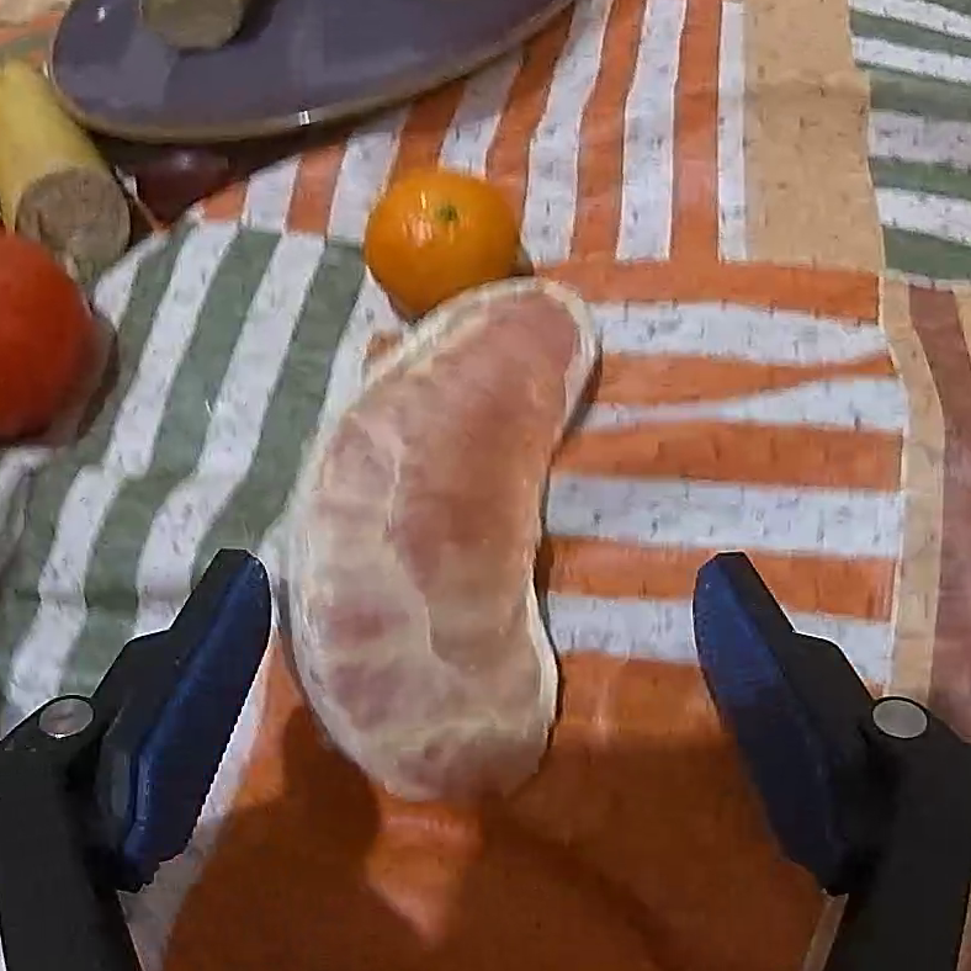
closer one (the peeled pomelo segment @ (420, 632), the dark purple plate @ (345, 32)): peeled pomelo segment
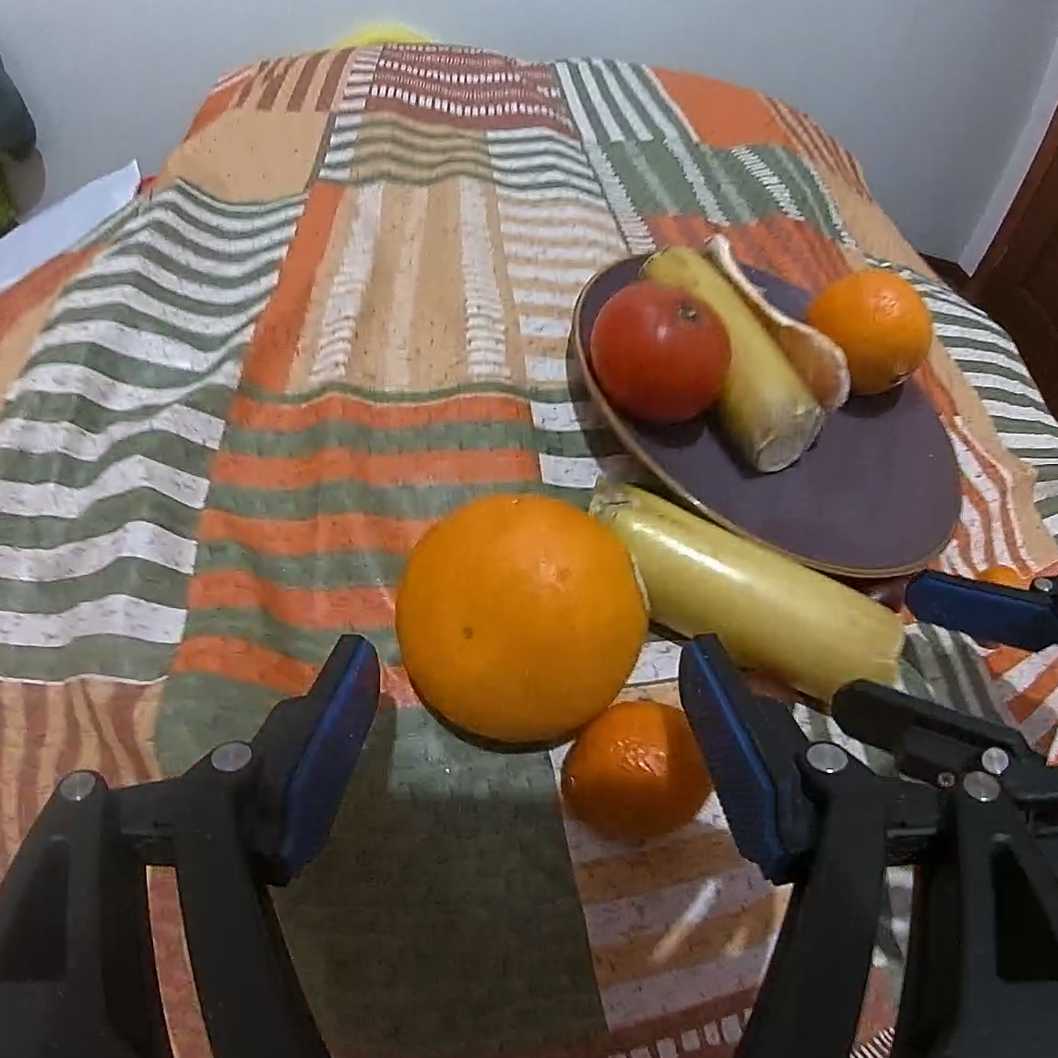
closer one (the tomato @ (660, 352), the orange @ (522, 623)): orange
